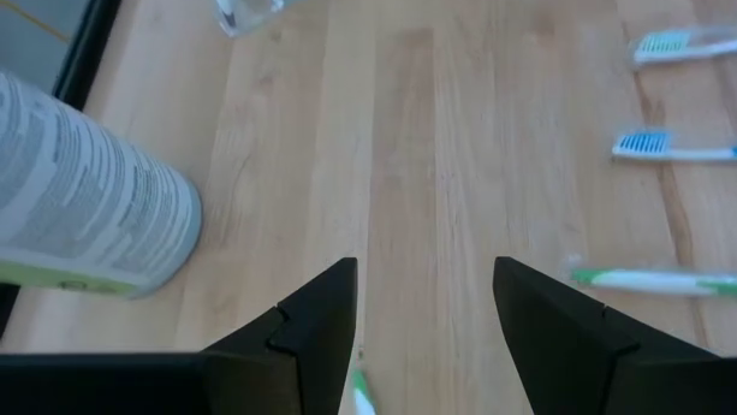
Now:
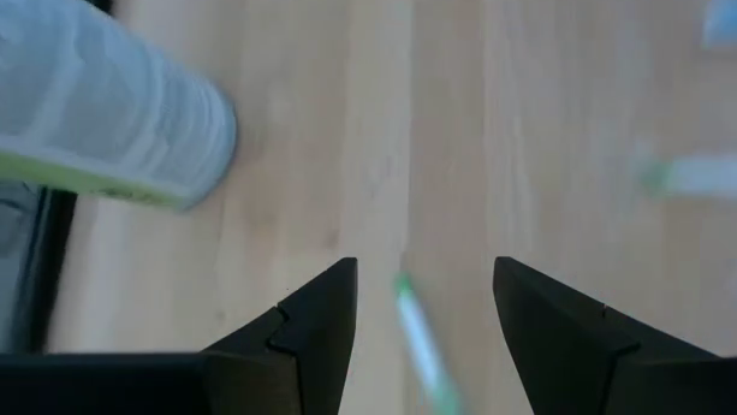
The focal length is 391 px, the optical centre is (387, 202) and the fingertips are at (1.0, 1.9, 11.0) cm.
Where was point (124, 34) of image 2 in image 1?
[99, 133]
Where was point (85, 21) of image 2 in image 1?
[63, 124]
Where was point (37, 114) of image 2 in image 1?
[3, 217]
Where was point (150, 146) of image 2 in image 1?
[113, 238]
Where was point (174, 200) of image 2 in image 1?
[131, 289]
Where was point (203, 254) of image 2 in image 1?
[157, 344]
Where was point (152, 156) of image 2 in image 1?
[113, 249]
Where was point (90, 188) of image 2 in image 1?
[41, 282]
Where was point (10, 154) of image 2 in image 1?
out of view
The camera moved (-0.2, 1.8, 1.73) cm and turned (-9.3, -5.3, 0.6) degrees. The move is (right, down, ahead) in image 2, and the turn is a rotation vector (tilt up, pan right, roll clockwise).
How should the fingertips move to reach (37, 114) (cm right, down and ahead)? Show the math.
Same point in image 1: (3, 217)
Lens distortion: small
With the camera's turn undone = (3, 217) rotated by (9.3, 5.3, -0.6) degrees = (66, 158)
Disparity in y = 158 - 114 = 44 px
Pixels from centre = 158 - 202 = -44 px
Depth = (focal length * move down - pixels from centre * move ahead) / disparity = (391 * 1.8 - (-44) * 1.73) / 44 = (703.8 - (-76.12)) / 44 = 779.92 / 44 = 17.7 cm
Right of the camera ≈ -16.1 cm
Down from the camera ≈ -4.0 cm
From the fingertips = (right, down, depth) - fingertips = (-16.1, -4.0, 17.7) - (1.0, 1.9, 11.0) = (-17.1, -5.9, 6.7) cm
Between the fingers? no
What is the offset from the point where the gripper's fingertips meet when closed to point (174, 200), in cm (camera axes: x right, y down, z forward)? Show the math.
Same point in image 1: (131, 289)
Lens distortion: small
With the camera's turn undone = (131, 289) rotated by (9.3, 5.3, -0.6) degrees = (185, 224)
Disparity in y = 224 - 200 = 24 px
Pixels from centre = 224 - 202 = 22 px
Depth = (focal length * move down - pixels from centre * move ahead) / disparity = (391 * 1.8 - 22 * 1.73) / 24 = (703.8 - 38.06) / 24 = 665.74 / 24 = 27.7 cm
Right of the camera ≈ -15.2 cm
Down from the camera ≈ -0.2 cm
From the fingertips = (right, down, depth) - fingertips = (-15.2, -0.2, 27.7) - (1.0, 1.9, 11.0) = (-16.2, -2.1, 16.7) cm
Between the fingers? no
